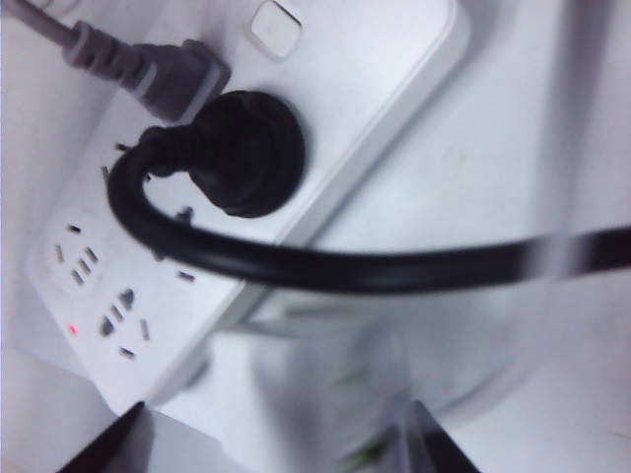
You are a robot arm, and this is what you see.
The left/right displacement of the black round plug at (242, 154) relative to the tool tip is 1.5 centimetres left.
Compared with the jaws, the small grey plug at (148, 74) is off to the left.
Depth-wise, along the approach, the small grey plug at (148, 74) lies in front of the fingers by 7.4 centimetres.
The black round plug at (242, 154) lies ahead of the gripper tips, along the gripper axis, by 5.8 centimetres.
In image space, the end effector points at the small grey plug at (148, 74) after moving up.
